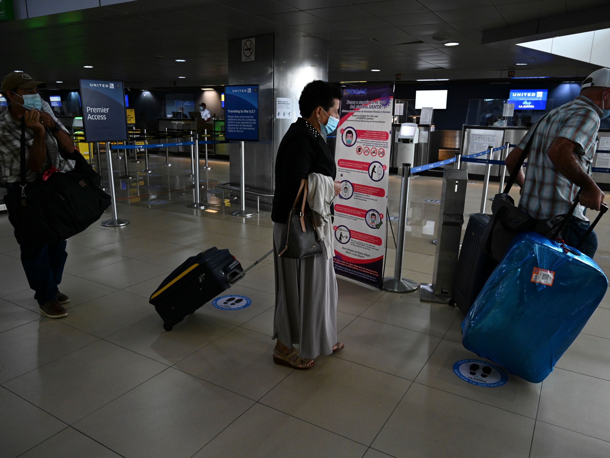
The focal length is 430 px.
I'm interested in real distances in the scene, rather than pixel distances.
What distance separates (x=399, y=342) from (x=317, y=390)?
2.64 ft

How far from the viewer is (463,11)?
5352 mm

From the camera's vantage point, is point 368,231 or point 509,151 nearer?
point 368,231

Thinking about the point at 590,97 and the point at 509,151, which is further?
the point at 509,151

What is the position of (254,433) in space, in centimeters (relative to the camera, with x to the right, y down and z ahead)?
(-24, 98, 206)

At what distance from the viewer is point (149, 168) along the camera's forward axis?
1271 centimetres

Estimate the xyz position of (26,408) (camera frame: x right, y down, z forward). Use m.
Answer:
(-1.43, 0.92, 2.20)

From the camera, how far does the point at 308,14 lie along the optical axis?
18.3 feet

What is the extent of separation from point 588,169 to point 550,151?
0.99ft

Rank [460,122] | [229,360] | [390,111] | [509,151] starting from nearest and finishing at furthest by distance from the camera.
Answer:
[229,360], [390,111], [509,151], [460,122]

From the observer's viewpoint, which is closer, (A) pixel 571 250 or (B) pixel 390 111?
(A) pixel 571 250

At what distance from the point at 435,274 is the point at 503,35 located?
4647 millimetres

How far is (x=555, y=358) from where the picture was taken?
2.32 meters

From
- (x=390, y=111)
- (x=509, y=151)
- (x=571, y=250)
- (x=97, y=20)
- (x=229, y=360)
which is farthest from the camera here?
(x=509, y=151)

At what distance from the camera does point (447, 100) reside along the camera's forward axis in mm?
14054

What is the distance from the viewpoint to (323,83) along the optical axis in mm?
2343

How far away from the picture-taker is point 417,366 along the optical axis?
2656 mm

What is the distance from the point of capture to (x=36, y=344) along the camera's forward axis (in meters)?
2.83

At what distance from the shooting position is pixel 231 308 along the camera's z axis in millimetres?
3442

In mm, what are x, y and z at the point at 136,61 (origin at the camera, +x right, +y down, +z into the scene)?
(-4382, -4368, 11172)

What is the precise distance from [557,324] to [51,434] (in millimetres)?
2569

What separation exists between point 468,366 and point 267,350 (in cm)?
128

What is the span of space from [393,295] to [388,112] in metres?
1.56
